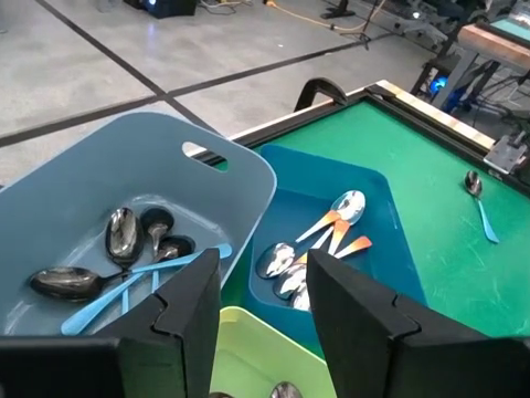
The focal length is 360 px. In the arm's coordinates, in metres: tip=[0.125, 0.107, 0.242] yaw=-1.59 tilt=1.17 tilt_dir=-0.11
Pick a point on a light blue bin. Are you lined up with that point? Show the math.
Light blue bin: at (40, 227)
Where the gripper would land if it went straight down: below the image
Offset right in the image: about -0.148 m
Offset up in the image: about 0.150 m
Image right, in the arm's axes = (cos(yaw), sin(yaw)) = (cos(-1.59), sin(-1.59)) = (-0.019, -1.000)
Image up, in the arm's axes = (-sin(yaw), cos(yaw)) = (1.000, -0.019)
Move = offset right * image right + offset up * image up = -0.148 * (-0.019, -1.000) + 0.150 * (1.000, -0.019) = (0.153, 0.145) m
New position = tip + move = (0.125, 0.107) + (0.153, 0.145) = (0.278, 0.252) m
Length of the move = sqrt(0.153^2 + 0.145^2) = 0.211 m
Lined up (within 0.02 m)? 0.211 >= 0.02, so no
